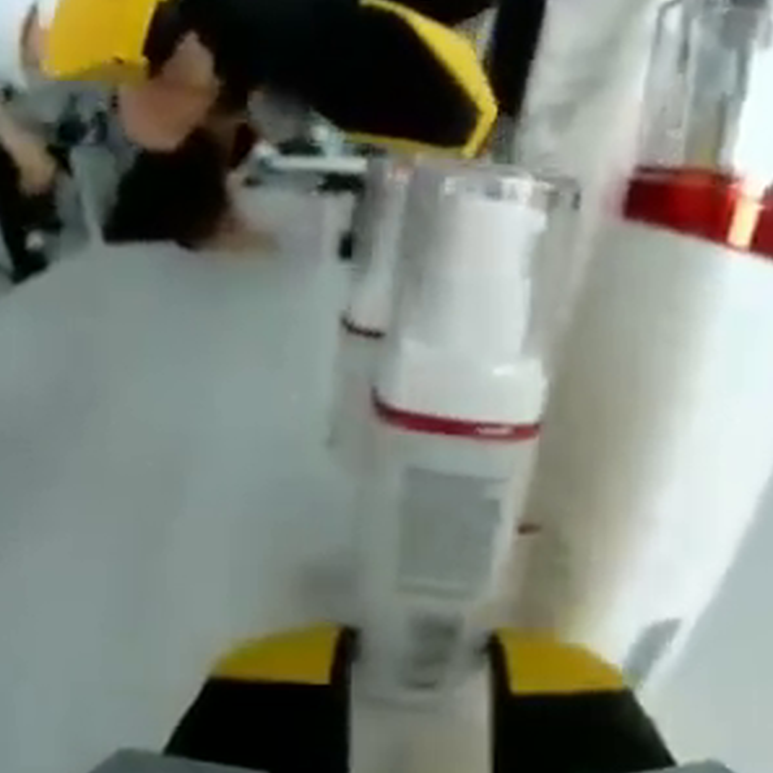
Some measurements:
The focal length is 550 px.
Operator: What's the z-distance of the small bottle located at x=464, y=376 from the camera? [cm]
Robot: Around 7.7 cm.
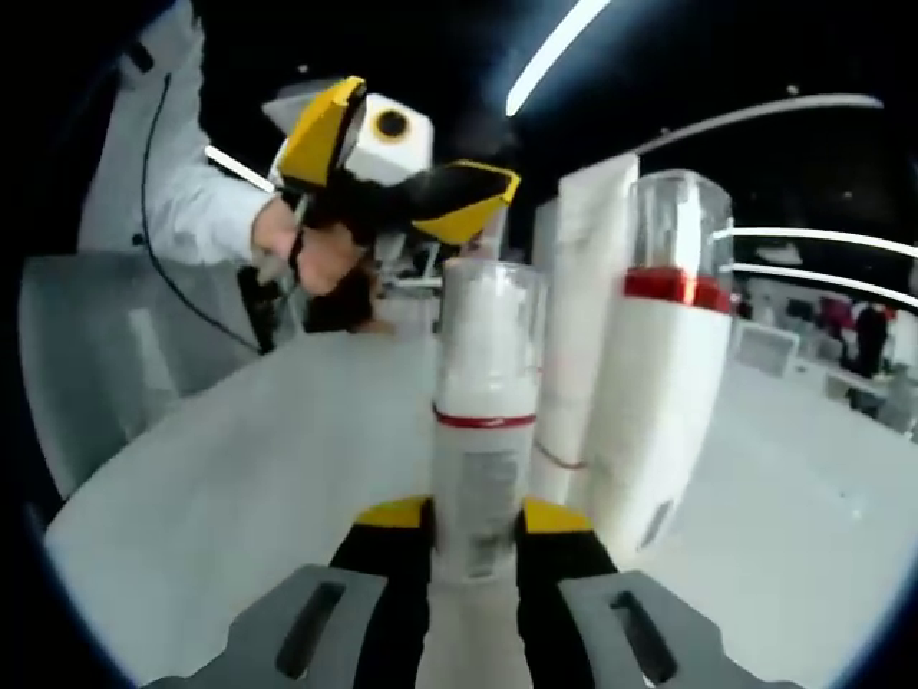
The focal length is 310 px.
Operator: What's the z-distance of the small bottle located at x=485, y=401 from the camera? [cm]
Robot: Around 7.9 cm.
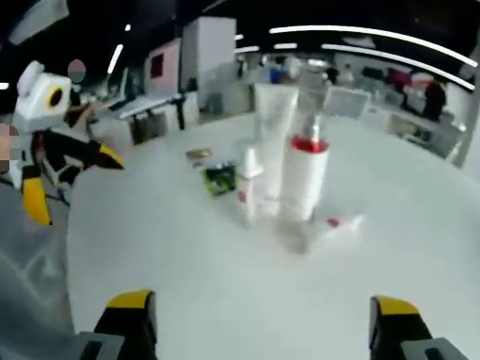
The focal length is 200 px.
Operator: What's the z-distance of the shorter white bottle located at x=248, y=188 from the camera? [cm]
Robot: Around 24.4 cm.
